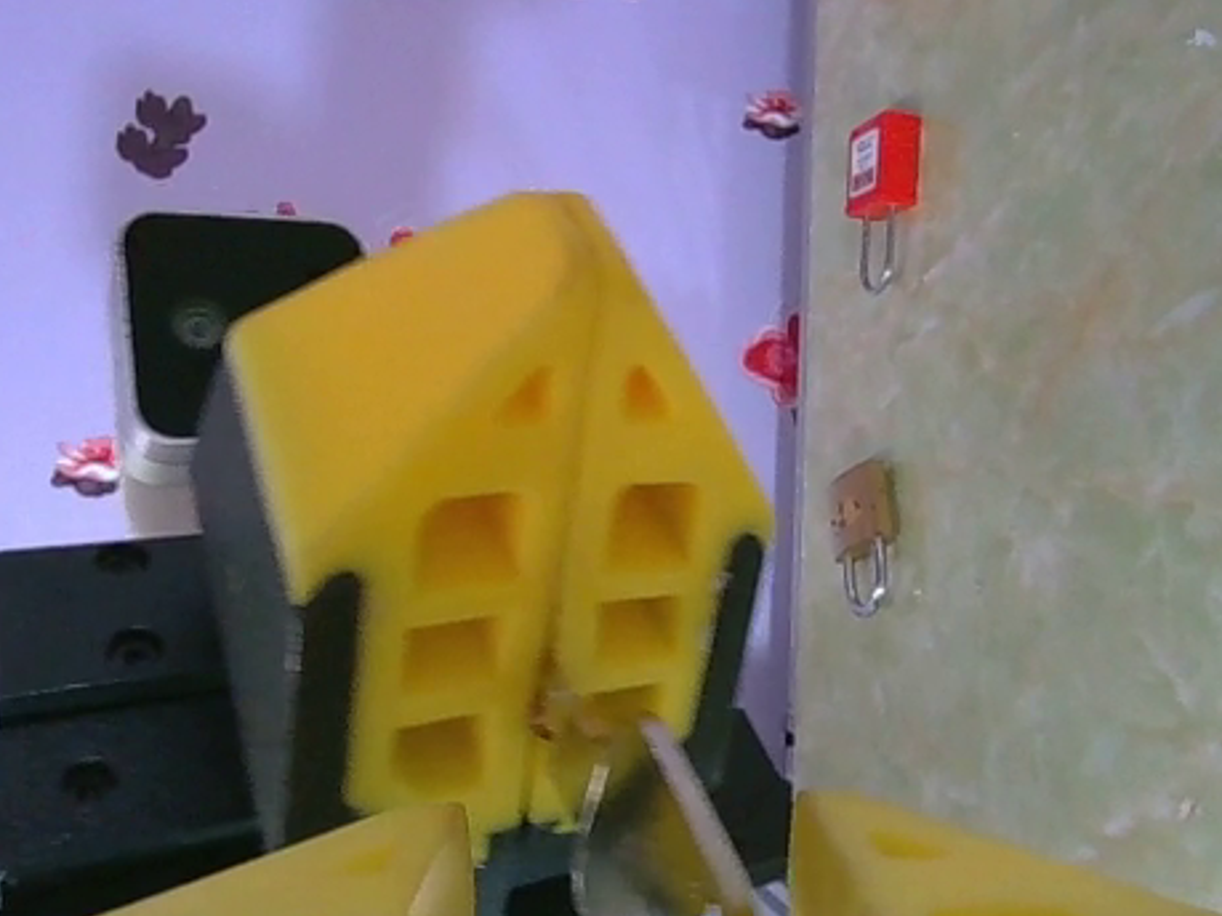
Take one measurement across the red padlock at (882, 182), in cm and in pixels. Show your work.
True size ≈ 9.1 cm
Edges: (873, 291), (888, 111)
Size in the image = √((888 − 873)² + (291 − 111)²) = 181 px
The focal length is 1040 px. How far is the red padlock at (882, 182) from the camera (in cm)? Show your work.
Distance = focal length × true size ÷ size in the image = 1040 × 9.1 ÷ 181 = 52.3 cm
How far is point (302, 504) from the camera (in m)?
0.087
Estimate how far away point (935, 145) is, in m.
0.491
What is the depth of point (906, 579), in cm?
48.8
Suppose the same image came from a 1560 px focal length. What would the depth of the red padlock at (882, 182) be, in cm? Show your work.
Distance = focal length × true size ÷ size in the image = 1560 × 9.1 ÷ 181 = 78.4 cm
